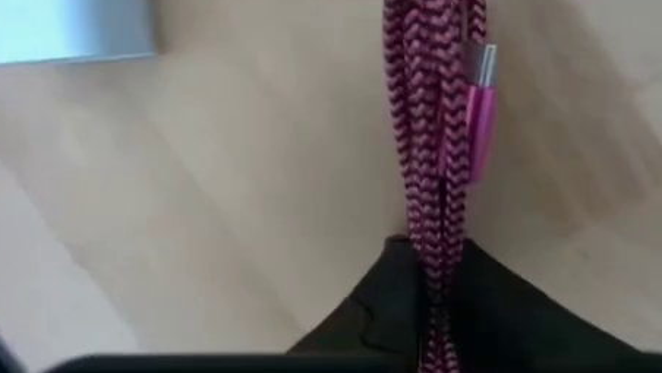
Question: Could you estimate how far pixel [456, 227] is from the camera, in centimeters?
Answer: roughly 9 cm

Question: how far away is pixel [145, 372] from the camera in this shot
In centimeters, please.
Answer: roughly 4 cm

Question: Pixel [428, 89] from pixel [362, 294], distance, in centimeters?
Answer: roughly 4 cm

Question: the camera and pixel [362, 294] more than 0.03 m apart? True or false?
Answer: true

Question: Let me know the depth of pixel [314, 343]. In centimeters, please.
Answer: roughly 6 cm

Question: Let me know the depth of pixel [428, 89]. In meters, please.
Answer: roughly 0.09 m

